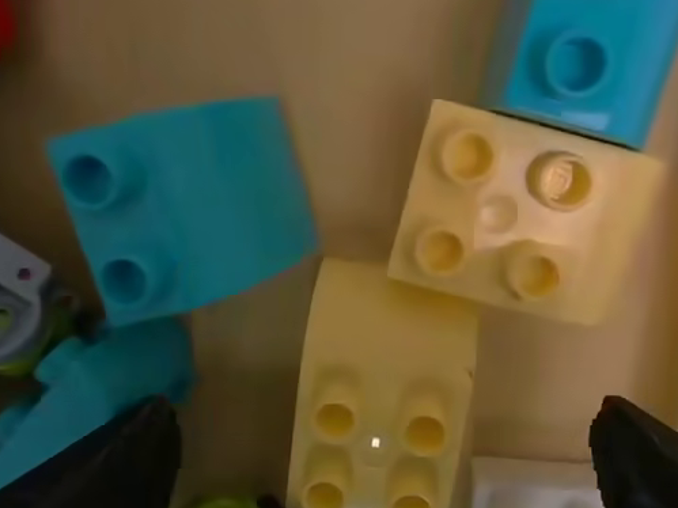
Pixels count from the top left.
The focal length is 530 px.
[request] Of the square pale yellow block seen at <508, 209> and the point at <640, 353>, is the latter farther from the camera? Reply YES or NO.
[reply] YES
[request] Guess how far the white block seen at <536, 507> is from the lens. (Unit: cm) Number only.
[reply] 11.0
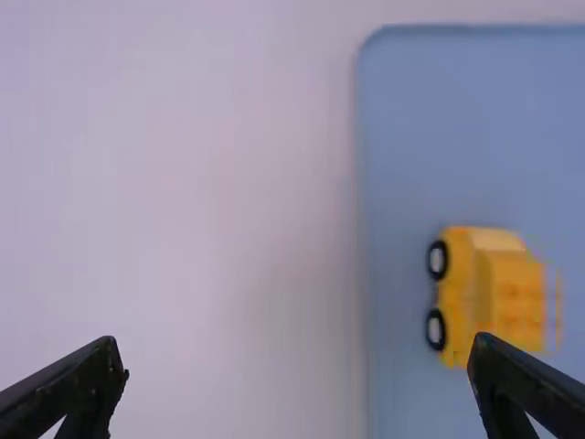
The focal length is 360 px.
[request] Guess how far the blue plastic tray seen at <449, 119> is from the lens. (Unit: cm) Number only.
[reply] 27.4
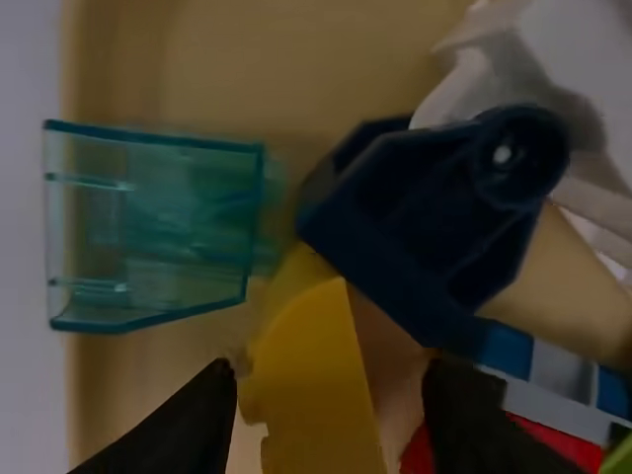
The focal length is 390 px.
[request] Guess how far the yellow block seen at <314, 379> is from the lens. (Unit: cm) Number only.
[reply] 7.1
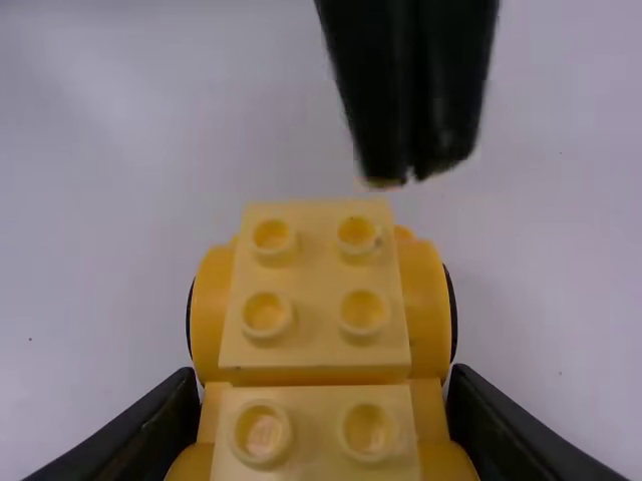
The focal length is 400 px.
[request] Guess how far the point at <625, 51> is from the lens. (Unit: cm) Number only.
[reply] 17.8
